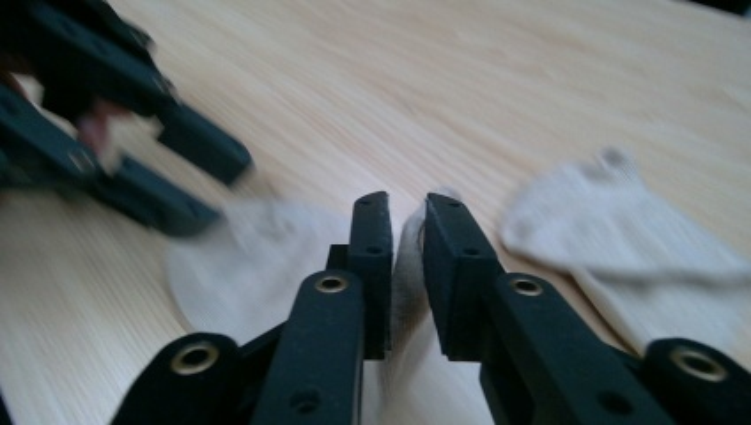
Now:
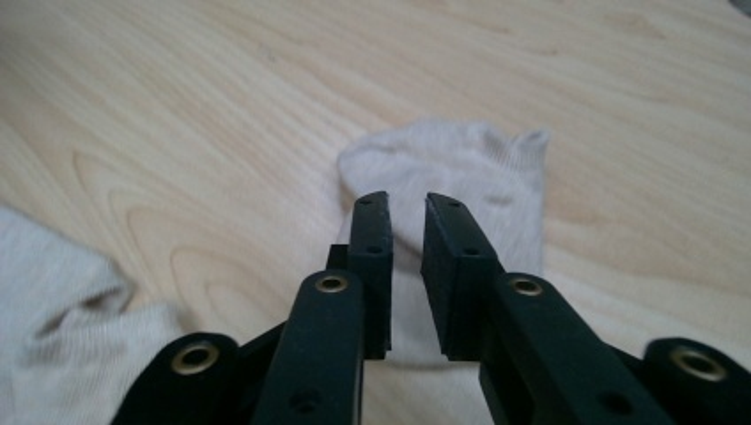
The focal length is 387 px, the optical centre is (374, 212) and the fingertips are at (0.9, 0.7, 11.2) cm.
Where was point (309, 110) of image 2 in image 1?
[448, 152]
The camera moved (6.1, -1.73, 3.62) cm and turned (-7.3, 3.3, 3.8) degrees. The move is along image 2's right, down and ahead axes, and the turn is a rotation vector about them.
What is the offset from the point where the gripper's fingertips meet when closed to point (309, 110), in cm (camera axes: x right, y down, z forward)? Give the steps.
Same point in image 1: (448, 152)
Lens distortion: small
Corrected for the turn = (448, 152) rotated by (7.3, -3.3, -3.8) degrees = (421, 97)
Parallax in x = 421 − 309 = 112 px
Pixels from centre = 421 − 374 = 47 px
Depth = (focal length × move right − pixels from centre × move ahead) / parallax = (387 × 6.1 − 47 × 3.62) / 112 = (2360.7 − 170.14) / 112 = 2190.56 / 112 = 19.6 cm
Right of the camera = (x − centre x) × depth / focal length = (309 − 374) × 19.6 / 387 = -3.3 cm
Down from the camera = (y − centre y) × depth / focal length = (110 − 212) × 19.6 / 387 = -5.2 cm
Offset = (right, down, depth) − fingertips = (-3.3, -5.2, 19.6) − (0.9, 0.7, 11.2) = (-4.2, -5.9, 8.4) cm
If I closed now, would that point be between the fingertips? no
